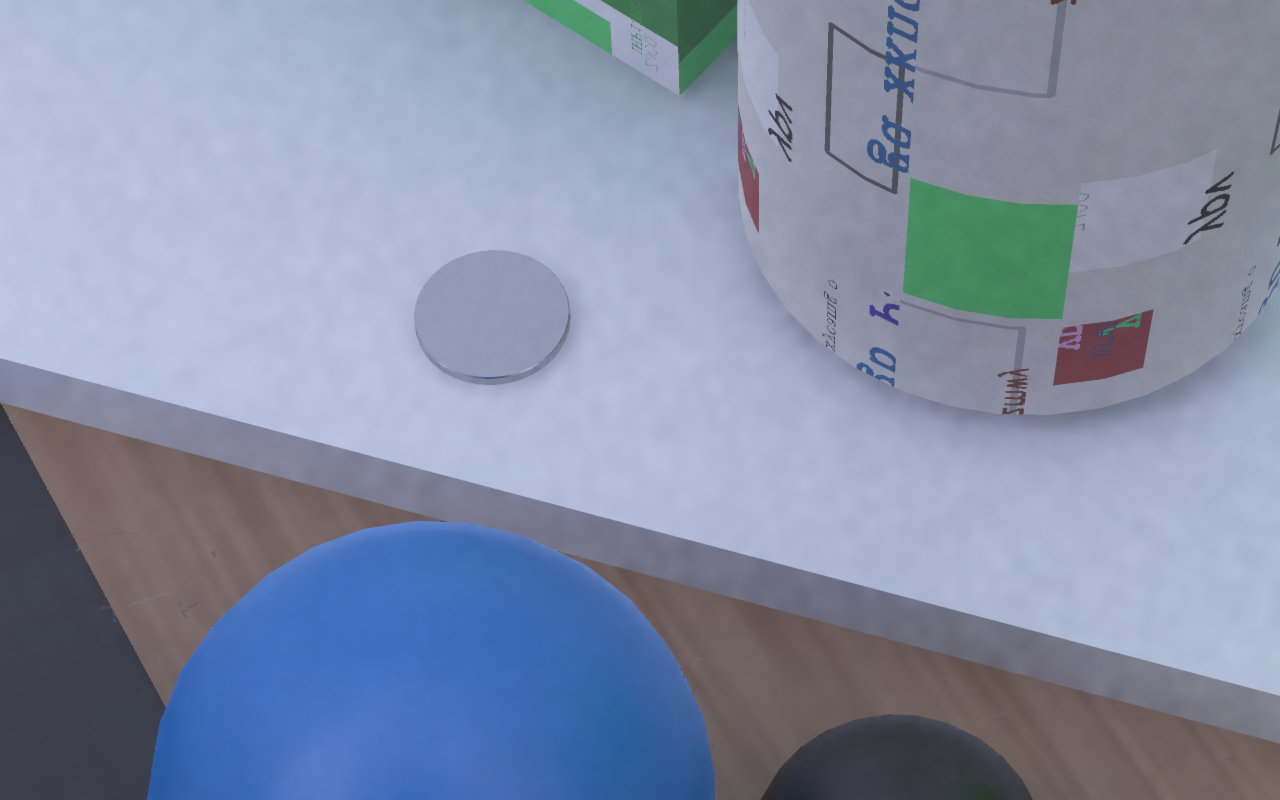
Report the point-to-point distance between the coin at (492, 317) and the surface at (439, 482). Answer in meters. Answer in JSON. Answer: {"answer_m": 0.027}
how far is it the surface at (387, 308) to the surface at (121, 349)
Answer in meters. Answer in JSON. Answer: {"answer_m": 0.040}
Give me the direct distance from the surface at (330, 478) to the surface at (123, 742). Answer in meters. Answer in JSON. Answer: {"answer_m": 0.050}
